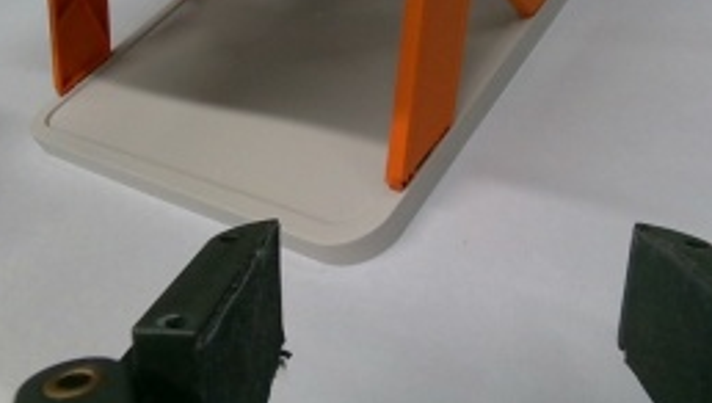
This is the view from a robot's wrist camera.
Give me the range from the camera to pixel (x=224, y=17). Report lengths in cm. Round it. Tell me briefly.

From where the picture was taken, pixel (x=224, y=17) is about 36 cm away.

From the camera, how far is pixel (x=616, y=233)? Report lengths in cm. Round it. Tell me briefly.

Relative to the camera, pixel (x=616, y=233) sits at a depth of 19 cm.

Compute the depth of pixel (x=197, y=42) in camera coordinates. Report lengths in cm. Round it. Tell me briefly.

Pixel (x=197, y=42) lies at roughly 35 cm from the camera.

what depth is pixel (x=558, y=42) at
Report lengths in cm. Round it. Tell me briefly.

In this image, the depth of pixel (x=558, y=42) is roughly 26 cm.

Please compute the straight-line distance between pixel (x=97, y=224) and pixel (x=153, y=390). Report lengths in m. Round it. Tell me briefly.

The direct distance between pixel (x=97, y=224) and pixel (x=153, y=390) works out to 0.23 m.

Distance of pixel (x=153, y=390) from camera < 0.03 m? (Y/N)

N

